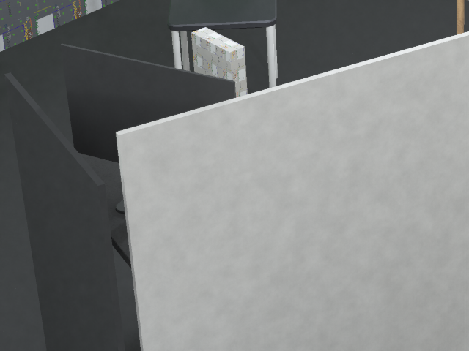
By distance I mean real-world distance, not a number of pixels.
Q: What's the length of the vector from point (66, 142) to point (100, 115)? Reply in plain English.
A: About 0.22 m.
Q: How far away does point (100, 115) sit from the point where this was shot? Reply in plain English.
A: About 4.55 m from the camera.
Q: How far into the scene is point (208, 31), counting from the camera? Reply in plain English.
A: Somewhere near 4.92 m.
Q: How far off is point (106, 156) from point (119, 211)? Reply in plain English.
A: 0.17 m
